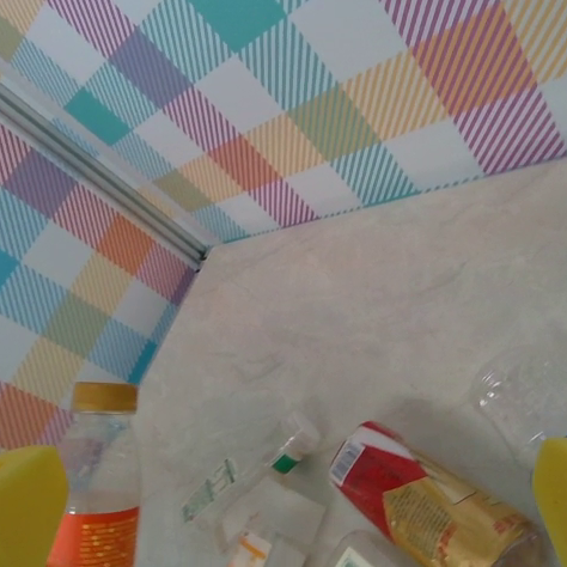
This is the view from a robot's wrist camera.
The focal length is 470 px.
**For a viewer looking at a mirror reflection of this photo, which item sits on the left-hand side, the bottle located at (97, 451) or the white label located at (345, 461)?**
the white label

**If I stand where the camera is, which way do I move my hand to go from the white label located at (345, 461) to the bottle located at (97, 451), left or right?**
left

